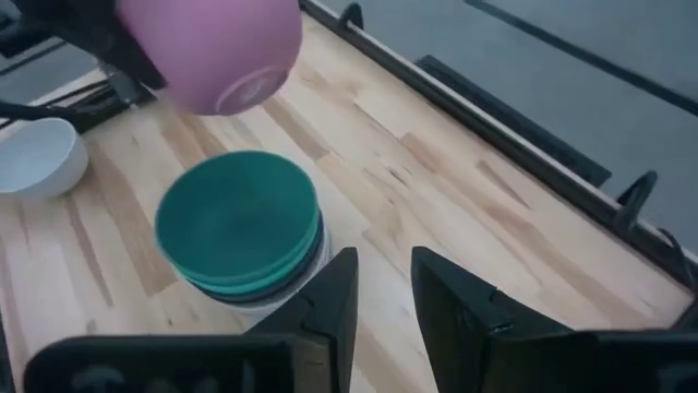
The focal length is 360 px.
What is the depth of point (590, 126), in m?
1.593
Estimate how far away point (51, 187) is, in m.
0.561
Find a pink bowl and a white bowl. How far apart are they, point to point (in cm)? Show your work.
Pink bowl: pixel (219, 44), depth ≈ 22.9 cm
White bowl: pixel (45, 157), depth ≈ 60.0 cm
Offset in the image plane ≈ 43.8 cm
Depth offset = 60.0 − 22.9 = 37.1 cm
Distance = √(offset in the image plane² + depth offset²) = √(43.8² + 37.1²) = 57.4 cm
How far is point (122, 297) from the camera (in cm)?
49.8
